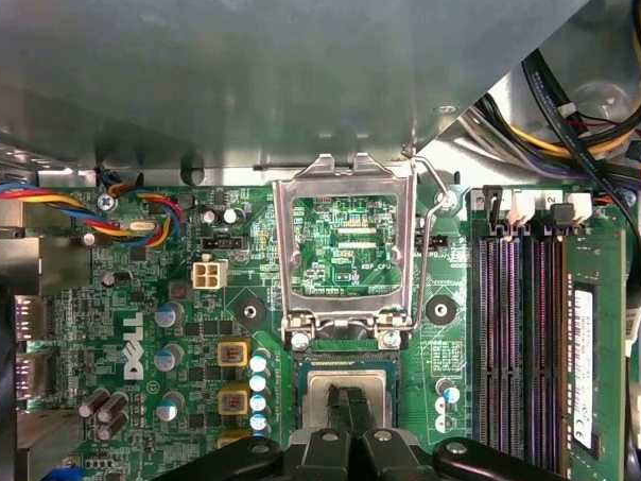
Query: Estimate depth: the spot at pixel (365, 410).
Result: That's 14 cm.
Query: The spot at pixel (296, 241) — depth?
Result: The camera is 17 cm from the spot at pixel (296, 241).
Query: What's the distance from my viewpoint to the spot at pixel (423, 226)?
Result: The spot at pixel (423, 226) sits about 15 cm away.
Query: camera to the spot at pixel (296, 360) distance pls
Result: 16 cm.
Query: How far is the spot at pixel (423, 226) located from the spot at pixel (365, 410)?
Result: ~7 cm
